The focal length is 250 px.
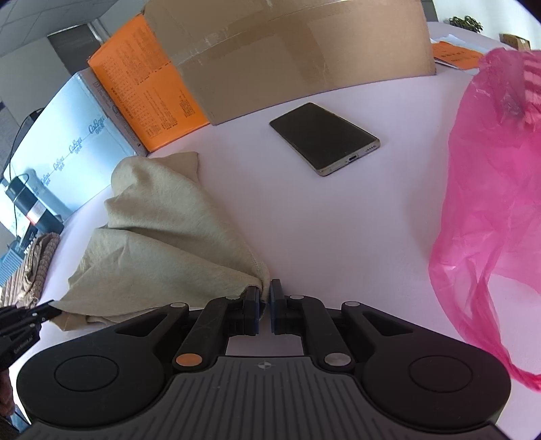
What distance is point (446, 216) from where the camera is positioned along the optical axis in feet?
0.446

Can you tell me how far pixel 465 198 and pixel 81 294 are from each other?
13.77 inches

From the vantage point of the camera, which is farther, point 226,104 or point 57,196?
point 57,196

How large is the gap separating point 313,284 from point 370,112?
0.226m

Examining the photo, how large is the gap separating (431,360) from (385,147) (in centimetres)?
21.2

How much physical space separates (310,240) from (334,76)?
0.290m

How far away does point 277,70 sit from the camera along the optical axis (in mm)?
341

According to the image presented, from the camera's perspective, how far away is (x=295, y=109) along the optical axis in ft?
1.083

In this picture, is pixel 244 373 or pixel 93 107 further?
pixel 93 107

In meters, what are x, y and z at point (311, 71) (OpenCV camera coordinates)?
(0.075, -0.234, 0.331)

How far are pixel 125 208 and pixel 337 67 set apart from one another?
1.149 ft

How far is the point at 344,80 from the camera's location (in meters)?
0.331

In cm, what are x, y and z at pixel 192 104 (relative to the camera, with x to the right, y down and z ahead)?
(-13.9, -23.9, 44.8)

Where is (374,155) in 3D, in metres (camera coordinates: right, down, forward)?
(0.104, -0.064, 0.213)

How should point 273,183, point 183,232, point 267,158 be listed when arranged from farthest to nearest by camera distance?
1. point 267,158
2. point 273,183
3. point 183,232

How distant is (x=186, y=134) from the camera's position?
50.3 centimetres

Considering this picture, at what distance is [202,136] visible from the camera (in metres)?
0.446

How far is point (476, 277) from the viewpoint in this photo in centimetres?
9.8

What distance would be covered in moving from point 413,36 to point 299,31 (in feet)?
0.559

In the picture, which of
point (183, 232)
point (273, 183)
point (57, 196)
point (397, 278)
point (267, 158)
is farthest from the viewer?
point (57, 196)

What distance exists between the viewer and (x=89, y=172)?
521 mm

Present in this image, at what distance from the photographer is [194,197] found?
21.8 centimetres

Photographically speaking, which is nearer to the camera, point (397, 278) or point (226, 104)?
point (397, 278)
